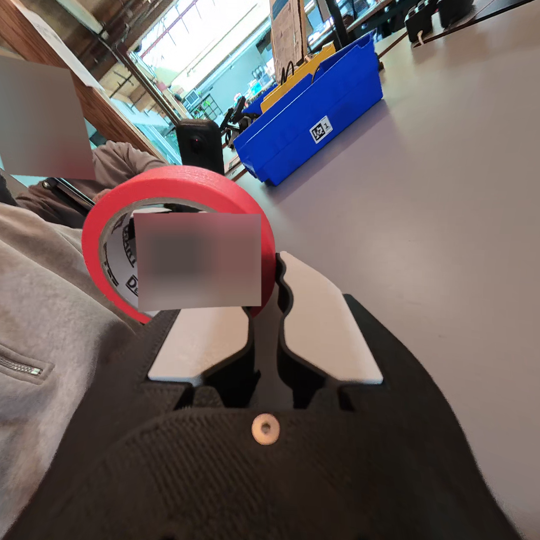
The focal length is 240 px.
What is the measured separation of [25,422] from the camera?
0.599ft

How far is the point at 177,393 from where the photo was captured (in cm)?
6.1

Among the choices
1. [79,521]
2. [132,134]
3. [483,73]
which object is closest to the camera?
[79,521]

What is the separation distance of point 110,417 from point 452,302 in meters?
0.179

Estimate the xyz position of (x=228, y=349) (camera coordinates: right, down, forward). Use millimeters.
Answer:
(-13, 25, 72)

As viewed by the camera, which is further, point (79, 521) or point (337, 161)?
point (337, 161)

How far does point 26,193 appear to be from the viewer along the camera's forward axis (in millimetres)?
743

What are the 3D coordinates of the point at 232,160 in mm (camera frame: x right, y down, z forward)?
(-169, -494, 1053)

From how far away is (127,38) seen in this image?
452.1 centimetres

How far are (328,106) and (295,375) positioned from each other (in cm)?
50.4

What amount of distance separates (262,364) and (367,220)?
180 millimetres

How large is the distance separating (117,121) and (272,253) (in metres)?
1.997

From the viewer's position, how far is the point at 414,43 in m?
0.570

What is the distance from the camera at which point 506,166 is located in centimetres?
18.9

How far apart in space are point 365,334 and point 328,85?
1.607 ft

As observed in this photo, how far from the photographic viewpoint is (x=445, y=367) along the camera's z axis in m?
0.130

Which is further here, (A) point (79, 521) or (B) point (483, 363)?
(B) point (483, 363)

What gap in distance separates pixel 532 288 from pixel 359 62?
1.519 feet

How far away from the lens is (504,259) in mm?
147

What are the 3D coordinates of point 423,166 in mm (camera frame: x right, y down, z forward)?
(164, -110, 252)

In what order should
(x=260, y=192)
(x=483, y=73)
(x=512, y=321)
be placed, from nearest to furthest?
(x=512, y=321), (x=483, y=73), (x=260, y=192)

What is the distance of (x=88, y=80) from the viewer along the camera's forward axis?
144.2 cm

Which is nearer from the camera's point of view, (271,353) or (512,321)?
(512,321)
